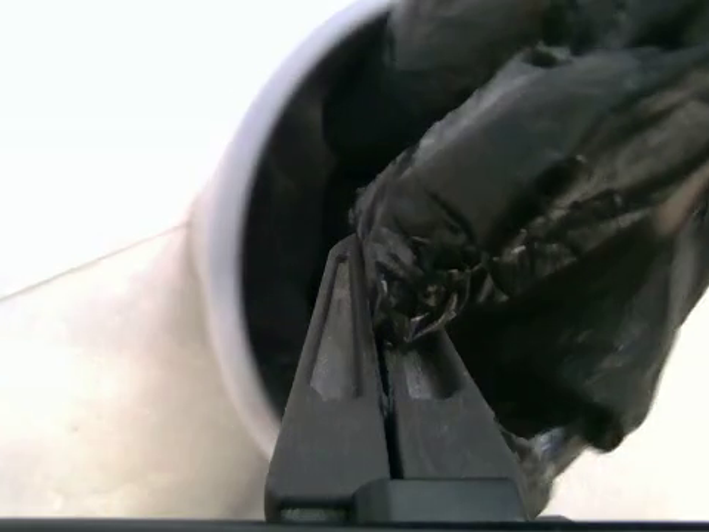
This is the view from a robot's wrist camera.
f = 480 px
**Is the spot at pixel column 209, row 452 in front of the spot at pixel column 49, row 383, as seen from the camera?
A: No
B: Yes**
A

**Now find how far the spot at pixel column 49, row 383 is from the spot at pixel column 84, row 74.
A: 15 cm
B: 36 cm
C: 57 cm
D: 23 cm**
D

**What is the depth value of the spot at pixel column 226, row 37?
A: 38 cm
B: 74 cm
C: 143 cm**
A

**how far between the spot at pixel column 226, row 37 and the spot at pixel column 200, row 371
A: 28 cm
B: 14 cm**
A

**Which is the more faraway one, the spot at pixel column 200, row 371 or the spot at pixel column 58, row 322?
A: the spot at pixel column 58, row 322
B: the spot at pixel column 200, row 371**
B

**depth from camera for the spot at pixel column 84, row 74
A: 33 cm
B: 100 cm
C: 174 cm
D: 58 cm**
A

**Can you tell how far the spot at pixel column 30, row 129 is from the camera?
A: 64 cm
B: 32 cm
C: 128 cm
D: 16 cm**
B

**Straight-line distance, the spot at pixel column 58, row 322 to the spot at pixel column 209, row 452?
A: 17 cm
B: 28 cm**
A

